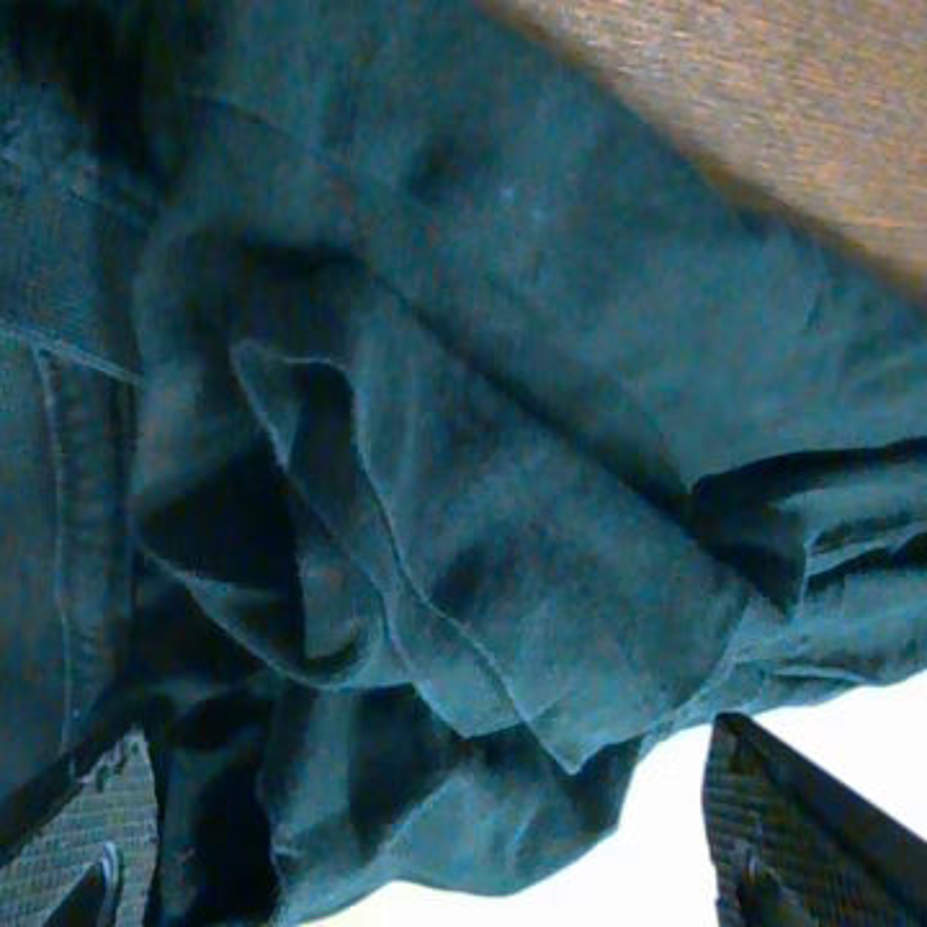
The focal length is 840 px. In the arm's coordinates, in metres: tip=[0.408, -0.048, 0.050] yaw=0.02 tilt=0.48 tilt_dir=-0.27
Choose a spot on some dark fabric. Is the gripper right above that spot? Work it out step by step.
Dark fabric: pixel (469, 462)
Spot straight below the gripper: (350, 628)
Error right in the image: about 0.025 m
Error up in the image: about 0.010 m
Image right, in the arm's axes = (cos(yaw), sin(yaw)) = (cos(0.02), sin(0.02)) = (1.000, 0.020)
Image up, in the arm's axes = (-sin(yaw), cos(yaw)) = (-0.020, 1.000)
Move = error right * image right + error up * image up = 0.025 * (1.000, 0.020) + 0.010 * (-0.020, 1.000) = (0.025, 0.011) m
New position = tip + move = (0.408, -0.048) + (0.025, 0.011) = (0.433, -0.037) m
Length of the move = sqrt(0.025^2 + 0.011^2) = 0.027 m
Lined up (within 0.02 m)? 0.027 >= 0.02, so no
